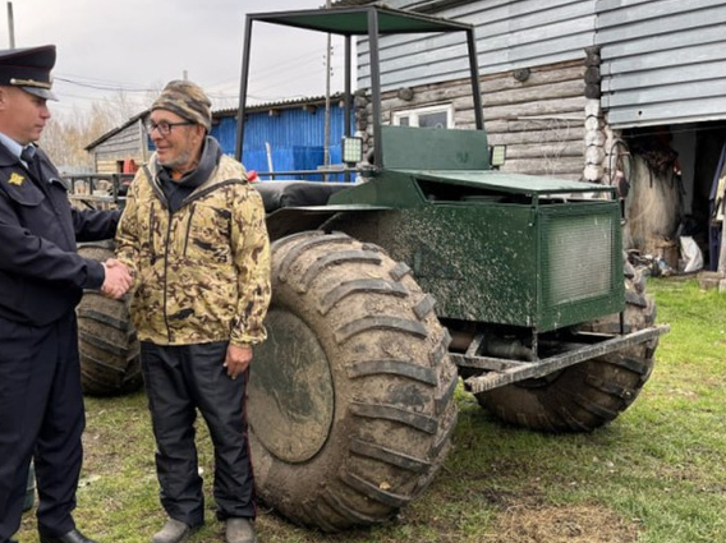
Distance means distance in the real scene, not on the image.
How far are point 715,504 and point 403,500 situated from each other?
5.36ft

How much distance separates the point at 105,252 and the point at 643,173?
858 cm

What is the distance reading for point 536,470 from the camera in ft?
14.2

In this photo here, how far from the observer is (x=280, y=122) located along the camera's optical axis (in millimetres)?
18898

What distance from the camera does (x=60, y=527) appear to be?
332 centimetres

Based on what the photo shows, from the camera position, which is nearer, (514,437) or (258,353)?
(258,353)

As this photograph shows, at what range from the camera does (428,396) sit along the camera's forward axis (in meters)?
3.14

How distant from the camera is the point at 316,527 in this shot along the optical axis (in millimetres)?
3472

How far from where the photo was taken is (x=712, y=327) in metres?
8.13

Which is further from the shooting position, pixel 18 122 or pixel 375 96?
pixel 375 96

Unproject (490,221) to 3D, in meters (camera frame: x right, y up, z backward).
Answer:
(0.57, 0.22, -3.66)

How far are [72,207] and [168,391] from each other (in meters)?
0.93

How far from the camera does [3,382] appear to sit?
297cm

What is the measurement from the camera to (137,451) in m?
4.60

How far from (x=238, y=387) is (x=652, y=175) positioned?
9797 mm

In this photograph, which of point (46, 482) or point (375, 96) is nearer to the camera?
point (46, 482)

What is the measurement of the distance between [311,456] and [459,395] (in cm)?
266

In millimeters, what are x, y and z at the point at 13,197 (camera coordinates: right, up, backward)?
(-1287, 273, -2970)

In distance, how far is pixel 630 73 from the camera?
10956 millimetres

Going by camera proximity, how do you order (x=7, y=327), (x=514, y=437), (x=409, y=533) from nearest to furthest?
(x=7, y=327), (x=409, y=533), (x=514, y=437)

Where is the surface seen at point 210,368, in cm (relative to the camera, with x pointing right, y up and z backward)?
(-62, -39, -328)

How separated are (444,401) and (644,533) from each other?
3.75 ft

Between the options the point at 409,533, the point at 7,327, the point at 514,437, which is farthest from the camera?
the point at 514,437
